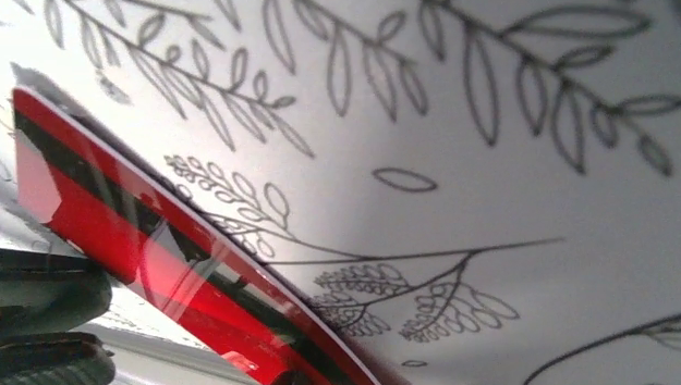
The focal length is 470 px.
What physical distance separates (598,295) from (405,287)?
20 millimetres

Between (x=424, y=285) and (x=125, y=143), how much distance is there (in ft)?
0.13

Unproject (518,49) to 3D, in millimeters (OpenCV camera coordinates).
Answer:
(10, -8, 27)

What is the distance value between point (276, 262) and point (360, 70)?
3.5cm

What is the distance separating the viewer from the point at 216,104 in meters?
0.04

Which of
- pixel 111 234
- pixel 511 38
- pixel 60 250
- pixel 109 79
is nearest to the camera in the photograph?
pixel 511 38

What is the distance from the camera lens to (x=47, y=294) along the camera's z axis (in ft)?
0.33

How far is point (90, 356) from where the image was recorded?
8.9 cm

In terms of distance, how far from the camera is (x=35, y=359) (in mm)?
85

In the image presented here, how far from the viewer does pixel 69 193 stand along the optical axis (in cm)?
7.7

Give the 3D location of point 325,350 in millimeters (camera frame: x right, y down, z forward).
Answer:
(-2, 25, 74)

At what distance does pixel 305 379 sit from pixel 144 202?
1.74 inches

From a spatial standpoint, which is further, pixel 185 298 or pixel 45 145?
pixel 185 298

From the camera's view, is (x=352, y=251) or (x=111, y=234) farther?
(x=111, y=234)

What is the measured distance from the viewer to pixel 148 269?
0.284ft

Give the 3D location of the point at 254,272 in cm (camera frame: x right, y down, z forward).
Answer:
(-1.2, 1.1, 6.6)

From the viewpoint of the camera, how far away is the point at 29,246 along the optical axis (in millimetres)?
120

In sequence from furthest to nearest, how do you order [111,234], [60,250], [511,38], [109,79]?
[60,250] > [111,234] > [109,79] > [511,38]

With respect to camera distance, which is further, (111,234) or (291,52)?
(111,234)

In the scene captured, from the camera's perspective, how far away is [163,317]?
107 mm

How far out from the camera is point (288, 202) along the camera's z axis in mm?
50

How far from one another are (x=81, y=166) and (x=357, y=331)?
0.148 feet
